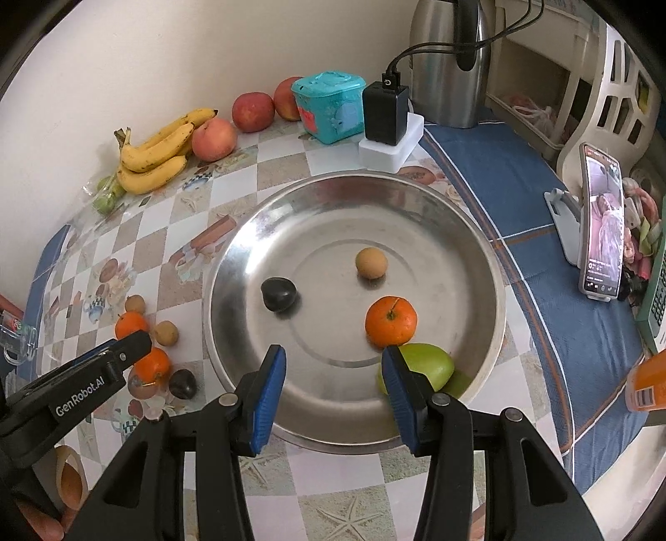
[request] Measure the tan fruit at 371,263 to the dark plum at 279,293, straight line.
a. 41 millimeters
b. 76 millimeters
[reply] b
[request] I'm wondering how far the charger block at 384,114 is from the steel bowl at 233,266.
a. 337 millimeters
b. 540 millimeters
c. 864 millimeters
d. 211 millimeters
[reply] d
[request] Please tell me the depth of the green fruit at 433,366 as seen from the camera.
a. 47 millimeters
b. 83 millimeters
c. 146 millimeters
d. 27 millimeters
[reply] c
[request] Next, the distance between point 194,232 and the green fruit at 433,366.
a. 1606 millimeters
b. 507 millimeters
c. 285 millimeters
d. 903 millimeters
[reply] c
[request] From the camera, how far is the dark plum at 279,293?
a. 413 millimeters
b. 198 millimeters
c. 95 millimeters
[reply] b
